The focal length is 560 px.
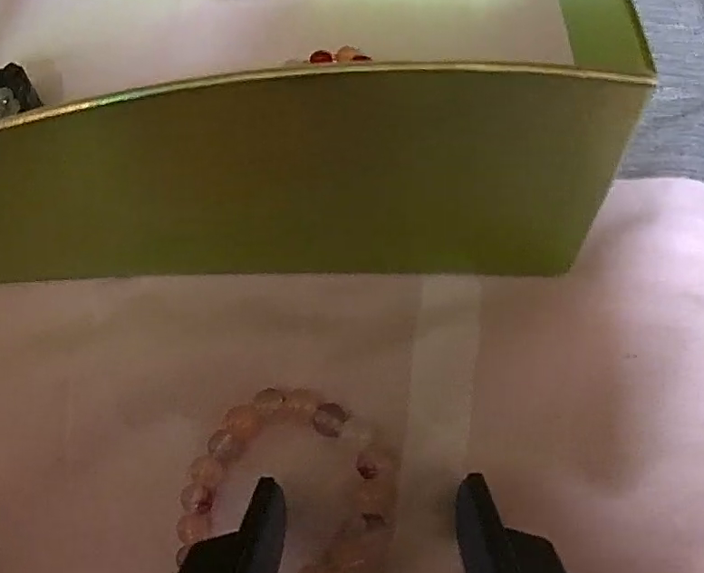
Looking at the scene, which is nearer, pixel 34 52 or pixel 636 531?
pixel 636 531

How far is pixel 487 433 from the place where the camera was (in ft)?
0.413

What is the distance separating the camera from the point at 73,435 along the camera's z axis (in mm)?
140

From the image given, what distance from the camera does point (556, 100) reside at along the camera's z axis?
3.22 inches

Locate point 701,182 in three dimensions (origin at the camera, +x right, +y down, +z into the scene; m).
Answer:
(0.106, -0.035, 0.145)

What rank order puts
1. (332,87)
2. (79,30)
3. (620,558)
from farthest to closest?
(79,30) > (620,558) > (332,87)

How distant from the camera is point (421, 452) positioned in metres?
0.126

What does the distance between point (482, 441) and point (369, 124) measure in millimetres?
77

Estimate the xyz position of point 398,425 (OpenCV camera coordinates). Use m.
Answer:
(0.011, 0.033, 0.130)

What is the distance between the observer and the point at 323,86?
0.276ft

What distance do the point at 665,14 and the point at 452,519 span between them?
0.200 m

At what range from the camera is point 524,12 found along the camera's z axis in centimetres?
18.1

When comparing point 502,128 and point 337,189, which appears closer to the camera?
point 502,128

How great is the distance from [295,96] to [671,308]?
11.0cm

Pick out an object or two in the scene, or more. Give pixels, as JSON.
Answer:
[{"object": "pink bead bracelet", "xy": [284, 404]}]

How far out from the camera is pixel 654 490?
0.114 metres

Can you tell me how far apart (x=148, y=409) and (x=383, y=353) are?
6.5 cm

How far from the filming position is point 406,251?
0.135m
